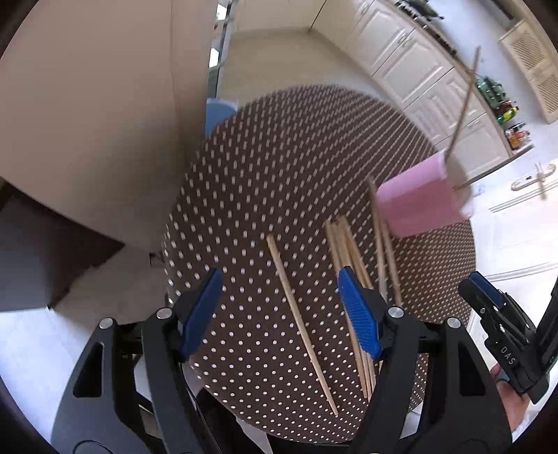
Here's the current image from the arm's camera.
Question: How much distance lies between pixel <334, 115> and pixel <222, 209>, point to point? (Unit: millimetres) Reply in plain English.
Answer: Looks like 207 mm.

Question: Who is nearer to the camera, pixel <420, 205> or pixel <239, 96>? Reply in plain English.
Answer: It's pixel <420, 205>.

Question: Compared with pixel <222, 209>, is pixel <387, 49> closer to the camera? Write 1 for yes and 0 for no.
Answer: 0

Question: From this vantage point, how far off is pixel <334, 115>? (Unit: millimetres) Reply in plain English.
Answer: About 280 mm from the camera.

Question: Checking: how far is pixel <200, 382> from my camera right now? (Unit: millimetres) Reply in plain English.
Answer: Close to 152 mm.

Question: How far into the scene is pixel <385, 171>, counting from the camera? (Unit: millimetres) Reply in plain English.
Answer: About 281 mm from the camera.

